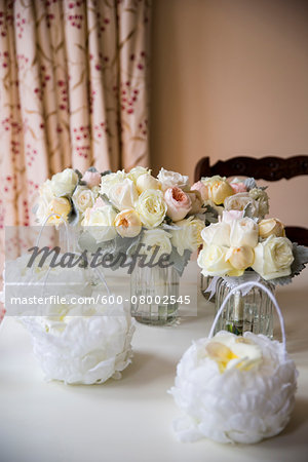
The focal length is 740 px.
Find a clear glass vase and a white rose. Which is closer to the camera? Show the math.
Clear glass vase: at (154, 295), depth ≈ 128.0 cm
White rose: at (273, 258), depth ≈ 110.0 cm
Depths: 110.0 < 128.0
Closer to the camera: white rose
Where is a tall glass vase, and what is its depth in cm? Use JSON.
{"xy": [244, 308], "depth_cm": 123.2}
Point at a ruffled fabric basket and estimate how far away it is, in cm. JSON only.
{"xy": [235, 385], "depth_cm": 92.7}
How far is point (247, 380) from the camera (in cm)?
93.4
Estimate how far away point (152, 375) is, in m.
1.106
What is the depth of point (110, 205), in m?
1.212
